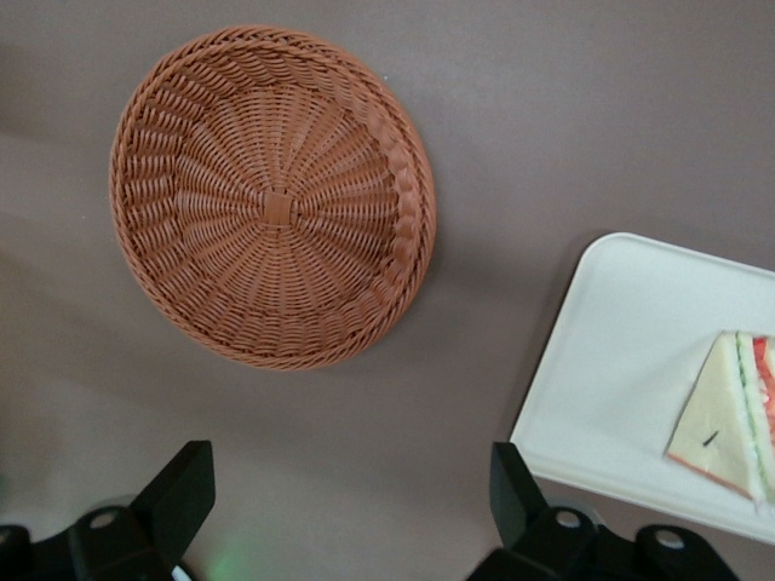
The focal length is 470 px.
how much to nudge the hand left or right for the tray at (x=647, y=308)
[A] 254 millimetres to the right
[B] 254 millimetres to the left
A
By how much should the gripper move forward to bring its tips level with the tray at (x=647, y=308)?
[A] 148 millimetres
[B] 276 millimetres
B
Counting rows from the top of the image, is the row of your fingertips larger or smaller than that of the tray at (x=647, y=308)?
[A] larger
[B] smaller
A
